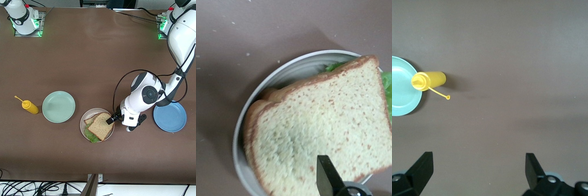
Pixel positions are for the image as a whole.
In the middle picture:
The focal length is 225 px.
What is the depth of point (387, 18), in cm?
26.0
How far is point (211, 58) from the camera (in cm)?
21.9
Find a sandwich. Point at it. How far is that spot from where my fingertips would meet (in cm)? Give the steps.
Where the fingertips would meet: pixel (251, 159), depth ≈ 16.4 cm
Sandwich: pixel (324, 136), depth ≈ 20.4 cm
Ahead = object depth - fingertip depth = 20.4 - 16.4 = 4.0 cm
Right of the fingertips ≈ 6.4 cm
Down from the fingertips ≈ -0.6 cm
Distance = sqrt(ahead^2 + right^2 + down^2) = sqrt(4.0^2 + 6.4^2 + (-0.6)^2) = 7.6 cm
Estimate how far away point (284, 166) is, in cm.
19.7
